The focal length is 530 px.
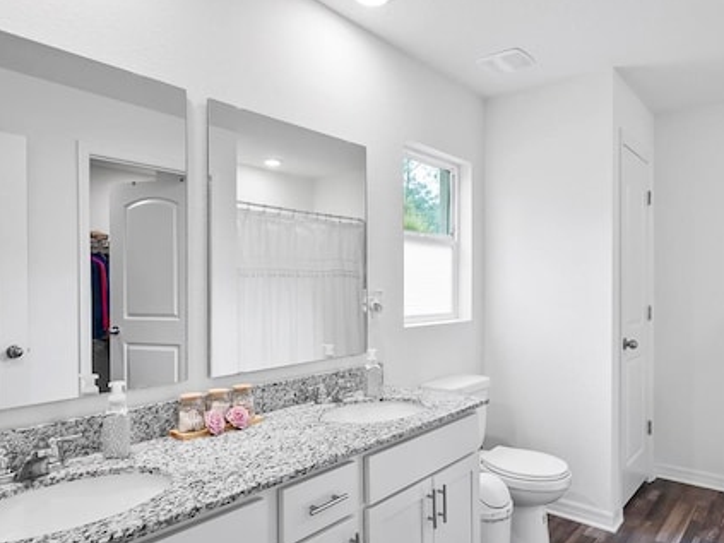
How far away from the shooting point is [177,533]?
1.12 m

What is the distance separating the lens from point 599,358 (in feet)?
9.16

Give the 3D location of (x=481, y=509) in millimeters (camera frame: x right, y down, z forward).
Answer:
(515, 1018, 2184)

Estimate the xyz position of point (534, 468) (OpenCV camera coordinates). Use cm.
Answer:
(83, 95, 244)

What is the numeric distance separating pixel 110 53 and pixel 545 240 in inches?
91.5

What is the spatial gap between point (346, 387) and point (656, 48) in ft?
7.35

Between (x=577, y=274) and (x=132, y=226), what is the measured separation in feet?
7.47

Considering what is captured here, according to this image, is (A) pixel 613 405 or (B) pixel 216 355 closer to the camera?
(B) pixel 216 355

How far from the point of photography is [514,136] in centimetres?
321

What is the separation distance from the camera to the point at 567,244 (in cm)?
296

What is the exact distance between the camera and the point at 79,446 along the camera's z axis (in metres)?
1.49

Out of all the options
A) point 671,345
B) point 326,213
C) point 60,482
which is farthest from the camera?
point 671,345

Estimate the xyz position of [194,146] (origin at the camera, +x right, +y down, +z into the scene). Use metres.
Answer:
(-0.55, -0.41, 1.85)

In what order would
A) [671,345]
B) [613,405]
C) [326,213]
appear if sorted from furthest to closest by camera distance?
[671,345] > [613,405] > [326,213]

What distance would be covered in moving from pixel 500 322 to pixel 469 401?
1.23 m

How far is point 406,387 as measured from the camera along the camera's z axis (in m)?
2.52

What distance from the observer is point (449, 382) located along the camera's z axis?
2795 mm

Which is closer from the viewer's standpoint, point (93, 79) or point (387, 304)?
point (93, 79)

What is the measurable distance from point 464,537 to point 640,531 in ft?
4.34

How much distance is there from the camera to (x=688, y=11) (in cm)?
223

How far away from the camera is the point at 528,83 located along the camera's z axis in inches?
121

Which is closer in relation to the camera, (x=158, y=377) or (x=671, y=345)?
(x=158, y=377)

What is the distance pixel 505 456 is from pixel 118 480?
1.87 metres
